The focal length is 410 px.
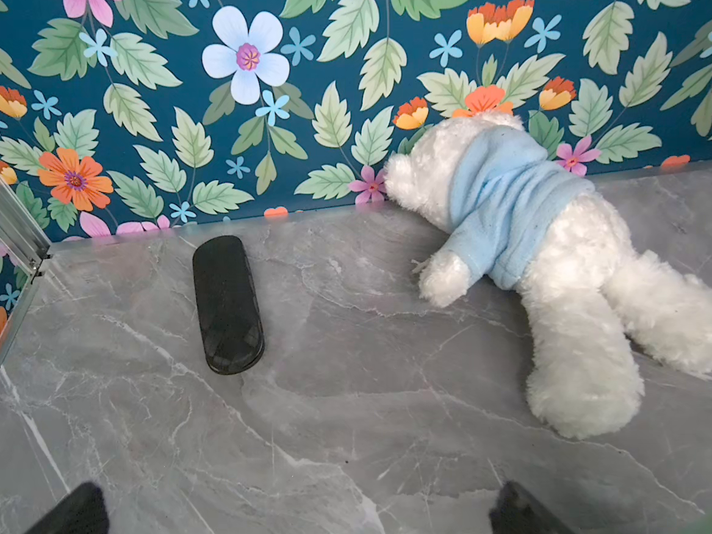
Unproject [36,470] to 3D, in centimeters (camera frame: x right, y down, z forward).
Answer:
(-28.2, 16.8, 32.7)

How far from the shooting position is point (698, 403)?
1.193ft

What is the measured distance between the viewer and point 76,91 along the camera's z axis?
398 mm

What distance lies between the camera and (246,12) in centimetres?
37.8

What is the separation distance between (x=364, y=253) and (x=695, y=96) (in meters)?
0.390

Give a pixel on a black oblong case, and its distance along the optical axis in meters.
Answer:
(227, 304), 0.391 meters

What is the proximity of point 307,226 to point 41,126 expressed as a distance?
12.48 inches

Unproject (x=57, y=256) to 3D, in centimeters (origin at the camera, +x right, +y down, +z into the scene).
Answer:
(-38.4, -1.3, 48.2)

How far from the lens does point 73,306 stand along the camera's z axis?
0.442 meters

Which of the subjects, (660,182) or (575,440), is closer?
(575,440)

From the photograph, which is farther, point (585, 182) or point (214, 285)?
point (214, 285)

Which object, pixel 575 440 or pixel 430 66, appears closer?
pixel 575 440

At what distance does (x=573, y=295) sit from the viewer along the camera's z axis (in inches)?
13.59

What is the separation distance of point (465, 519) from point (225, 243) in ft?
1.085

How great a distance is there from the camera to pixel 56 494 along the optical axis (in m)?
0.316

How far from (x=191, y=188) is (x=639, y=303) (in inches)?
18.43

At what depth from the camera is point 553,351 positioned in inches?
13.23

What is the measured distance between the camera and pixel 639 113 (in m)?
0.498
